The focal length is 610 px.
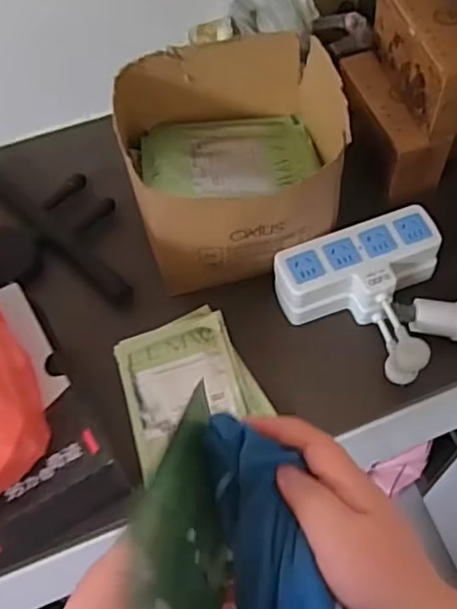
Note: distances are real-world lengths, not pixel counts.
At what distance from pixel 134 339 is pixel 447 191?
1.427 ft

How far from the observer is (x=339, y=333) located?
2.316ft

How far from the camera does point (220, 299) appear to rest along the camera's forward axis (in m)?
0.71

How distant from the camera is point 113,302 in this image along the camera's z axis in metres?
0.70

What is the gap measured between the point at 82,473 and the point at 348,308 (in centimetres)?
33.2

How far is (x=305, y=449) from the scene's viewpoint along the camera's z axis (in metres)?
0.33

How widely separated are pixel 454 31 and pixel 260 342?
0.38 metres

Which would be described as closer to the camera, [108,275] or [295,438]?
[295,438]

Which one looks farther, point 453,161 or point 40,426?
point 453,161

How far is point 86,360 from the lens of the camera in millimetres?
652

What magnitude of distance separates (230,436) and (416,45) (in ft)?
1.67

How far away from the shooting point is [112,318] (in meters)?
0.69

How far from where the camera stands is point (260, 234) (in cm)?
62.0

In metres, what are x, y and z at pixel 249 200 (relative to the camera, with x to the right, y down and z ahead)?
(0.021, -0.095, 0.591)

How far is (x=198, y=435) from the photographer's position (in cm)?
35.1

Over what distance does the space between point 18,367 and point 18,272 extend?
24.7cm

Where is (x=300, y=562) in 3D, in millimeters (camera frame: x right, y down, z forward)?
(37, 131, 298)

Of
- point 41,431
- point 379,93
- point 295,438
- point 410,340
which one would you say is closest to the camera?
point 295,438

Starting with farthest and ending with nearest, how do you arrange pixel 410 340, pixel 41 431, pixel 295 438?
pixel 410 340
pixel 41 431
pixel 295 438

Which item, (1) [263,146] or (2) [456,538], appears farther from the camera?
(2) [456,538]

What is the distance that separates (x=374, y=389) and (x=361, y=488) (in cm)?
40.0

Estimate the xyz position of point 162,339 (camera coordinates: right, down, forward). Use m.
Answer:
(-0.070, 0.039, 0.673)

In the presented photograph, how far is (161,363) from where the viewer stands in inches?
25.96
